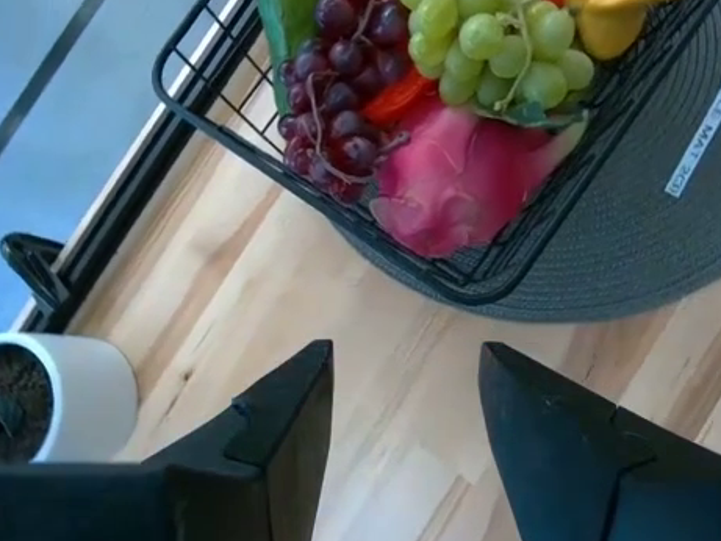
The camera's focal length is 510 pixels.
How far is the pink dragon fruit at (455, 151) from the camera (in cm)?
27.9
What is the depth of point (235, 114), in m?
0.403
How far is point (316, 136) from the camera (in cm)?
25.5
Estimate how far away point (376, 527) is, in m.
0.324
